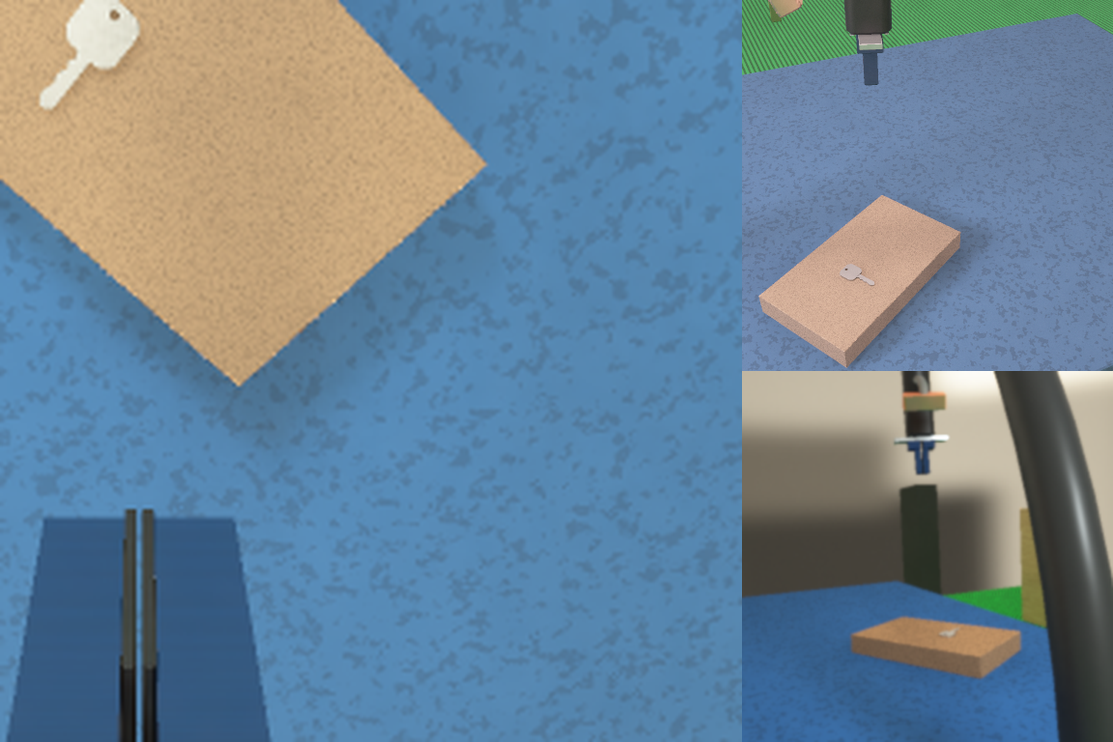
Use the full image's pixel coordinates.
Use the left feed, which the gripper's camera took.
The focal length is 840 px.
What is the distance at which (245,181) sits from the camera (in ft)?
1.186

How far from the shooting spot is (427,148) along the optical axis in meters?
0.375

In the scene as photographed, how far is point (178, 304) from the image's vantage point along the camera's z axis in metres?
0.380

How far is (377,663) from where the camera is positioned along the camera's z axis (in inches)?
21.72

